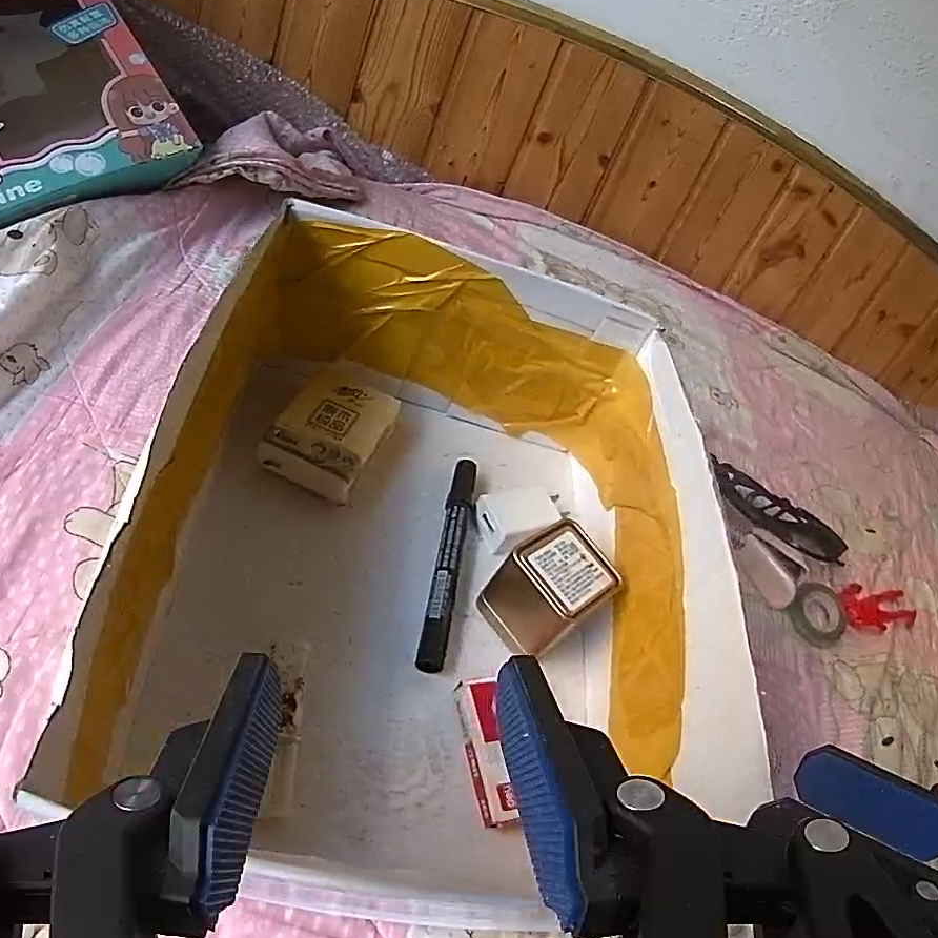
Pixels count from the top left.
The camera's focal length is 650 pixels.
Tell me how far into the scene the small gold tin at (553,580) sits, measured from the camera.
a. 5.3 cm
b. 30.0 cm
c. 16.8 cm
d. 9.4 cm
b. 30.0 cm
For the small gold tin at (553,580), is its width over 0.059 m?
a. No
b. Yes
a. No
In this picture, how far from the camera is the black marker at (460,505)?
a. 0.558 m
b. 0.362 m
b. 0.362 m
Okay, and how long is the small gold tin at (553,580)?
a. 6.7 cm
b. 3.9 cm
a. 6.7 cm
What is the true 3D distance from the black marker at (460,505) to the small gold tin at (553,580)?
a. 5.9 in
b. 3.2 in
b. 3.2 in
